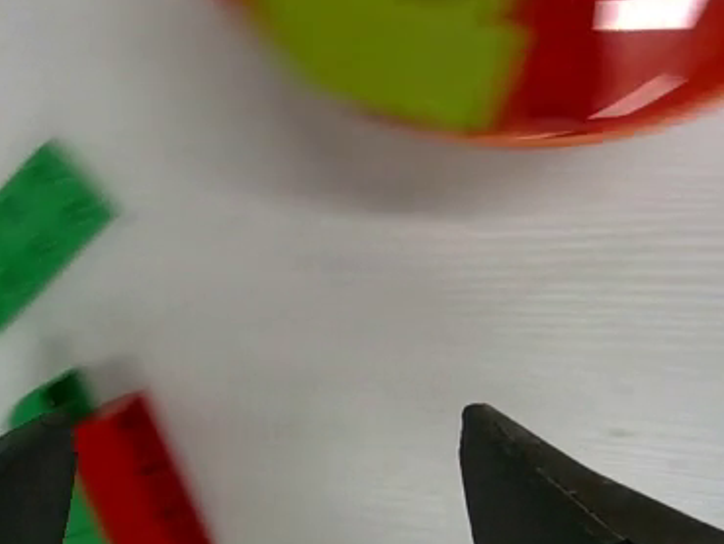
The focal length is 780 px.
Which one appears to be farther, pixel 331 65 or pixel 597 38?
pixel 597 38

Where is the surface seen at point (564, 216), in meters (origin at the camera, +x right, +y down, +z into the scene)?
(0.060, -0.016, 0.240)

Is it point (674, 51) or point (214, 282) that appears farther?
point (214, 282)

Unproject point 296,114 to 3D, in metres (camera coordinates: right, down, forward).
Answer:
(-0.021, -0.048, 0.241)

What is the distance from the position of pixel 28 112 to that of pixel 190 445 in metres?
0.12

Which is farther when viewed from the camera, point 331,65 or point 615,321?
point 615,321

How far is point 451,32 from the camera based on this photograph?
0.442 ft

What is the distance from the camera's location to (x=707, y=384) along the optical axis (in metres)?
0.24

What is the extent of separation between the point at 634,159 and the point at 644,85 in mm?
34

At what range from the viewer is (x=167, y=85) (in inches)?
9.56

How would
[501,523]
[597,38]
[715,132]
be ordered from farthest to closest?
[715,132], [597,38], [501,523]

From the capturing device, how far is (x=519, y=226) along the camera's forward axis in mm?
241

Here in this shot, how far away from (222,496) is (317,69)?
0.567ft

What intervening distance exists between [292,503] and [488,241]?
0.357 ft

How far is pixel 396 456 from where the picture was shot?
254mm

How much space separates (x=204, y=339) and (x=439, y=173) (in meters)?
0.09

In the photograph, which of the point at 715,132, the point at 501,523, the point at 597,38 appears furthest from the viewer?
the point at 715,132

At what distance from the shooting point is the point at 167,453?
0.26 m

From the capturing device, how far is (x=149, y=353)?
0.837 feet

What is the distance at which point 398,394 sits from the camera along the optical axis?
251 mm

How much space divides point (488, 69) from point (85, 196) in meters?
0.15

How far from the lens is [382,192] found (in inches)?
9.56

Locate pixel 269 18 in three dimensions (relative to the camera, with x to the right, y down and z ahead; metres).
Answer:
(-0.016, -0.042, 0.129)
